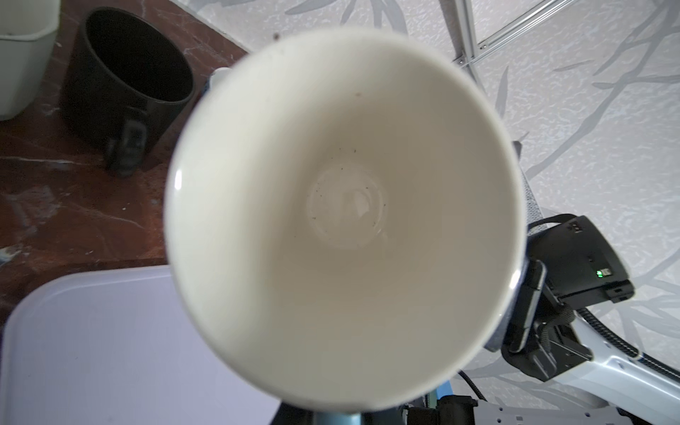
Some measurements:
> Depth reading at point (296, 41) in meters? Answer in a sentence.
Point (296, 41) has a depth from the camera of 0.048 m.
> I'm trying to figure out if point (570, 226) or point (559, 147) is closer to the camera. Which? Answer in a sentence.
When point (570, 226) and point (559, 147) are compared by distance to the camera, the closer is point (570, 226).
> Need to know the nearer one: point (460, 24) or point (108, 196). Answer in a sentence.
Of point (460, 24) and point (108, 196), the shallower in depth is point (108, 196).
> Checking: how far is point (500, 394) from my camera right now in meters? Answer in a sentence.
The estimated depth of point (500, 394) from the camera is 0.659 m.
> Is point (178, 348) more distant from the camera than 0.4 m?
no
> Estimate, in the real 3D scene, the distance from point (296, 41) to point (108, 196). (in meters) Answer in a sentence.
The distance from point (296, 41) to point (108, 196) is 0.286 m.
